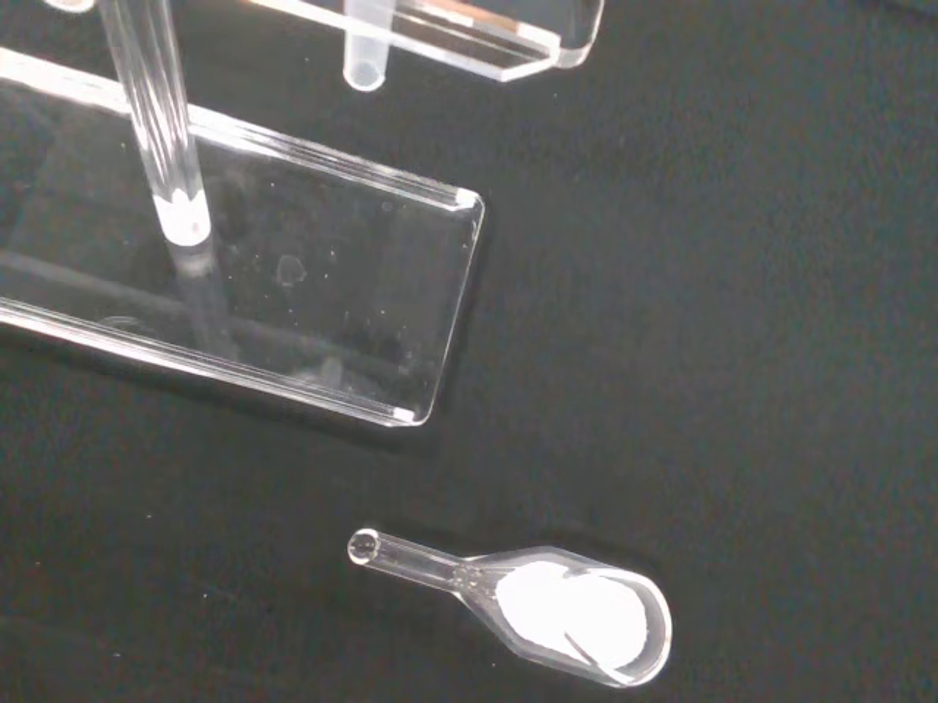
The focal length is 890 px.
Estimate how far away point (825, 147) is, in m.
0.389
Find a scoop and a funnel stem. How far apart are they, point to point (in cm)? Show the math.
Scoop: pixel (566, 607), depth ~ 29.1 cm
Funnel stem: pixel (365, 60), depth ~ 21.3 cm
Gap in the image plane ~ 16.2 cm
Depth gap = 29.1 - 21.3 = 7.8 cm
Distance = sqrt(gap in the image plane**2 + depth gap**2) = sqrt(16.2**2 + 7.8**2) = 18.0 cm
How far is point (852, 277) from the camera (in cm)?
36.7
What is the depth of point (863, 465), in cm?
33.8
